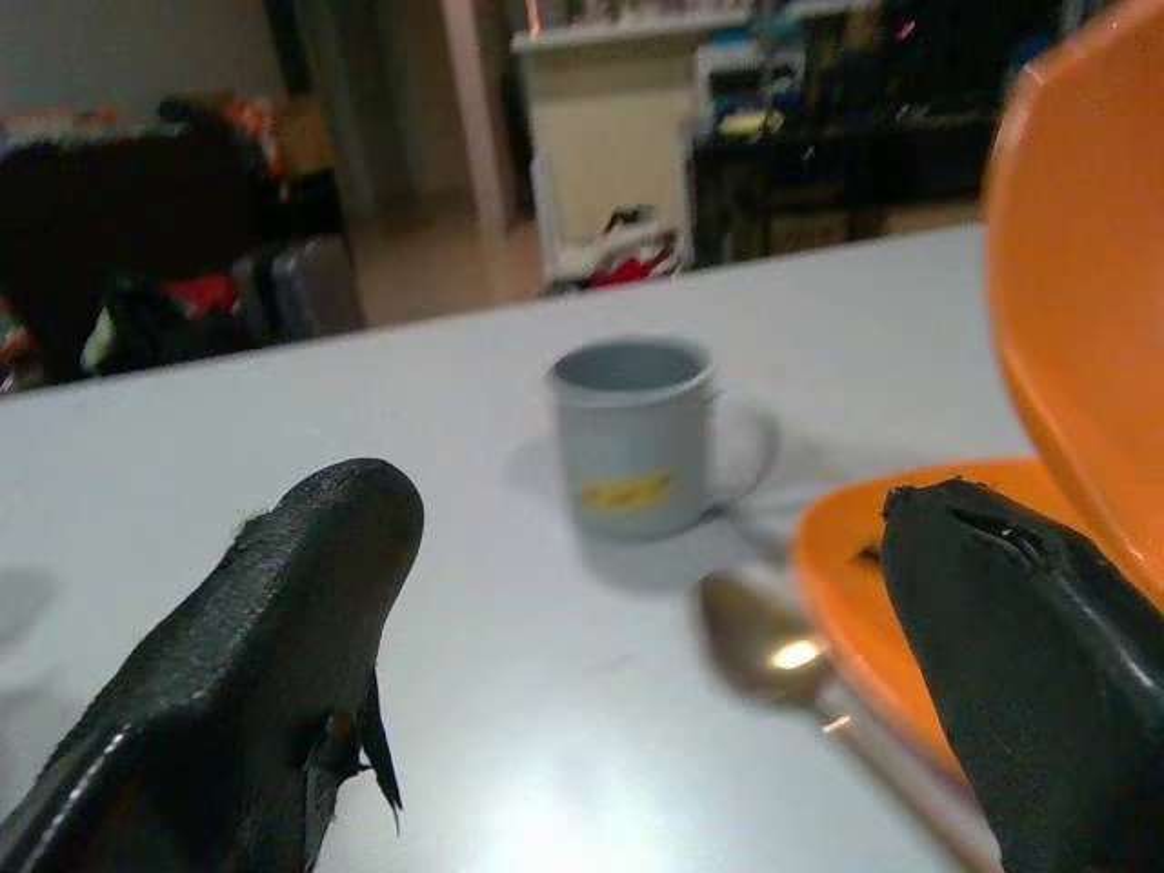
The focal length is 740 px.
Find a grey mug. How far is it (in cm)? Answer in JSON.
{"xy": [635, 437], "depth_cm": 33.7}
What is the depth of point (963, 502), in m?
0.085
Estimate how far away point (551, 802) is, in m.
0.243
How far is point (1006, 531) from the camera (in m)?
0.077
